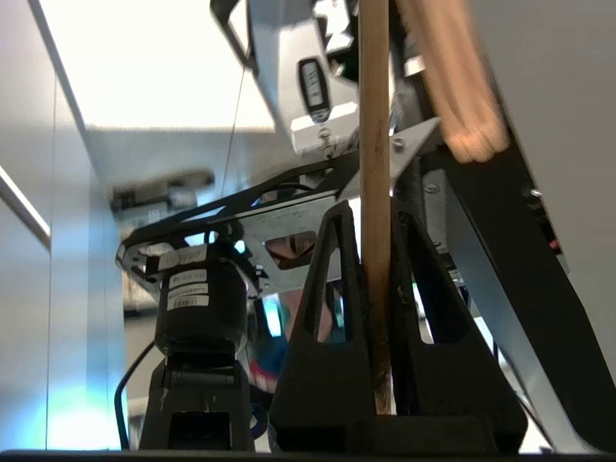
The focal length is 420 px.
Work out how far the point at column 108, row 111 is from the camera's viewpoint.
1005 millimeters
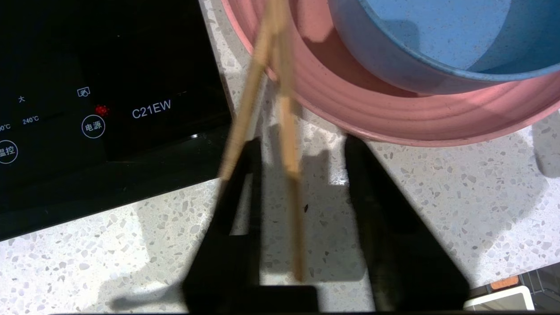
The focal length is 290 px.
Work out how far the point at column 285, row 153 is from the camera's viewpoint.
155 millimeters
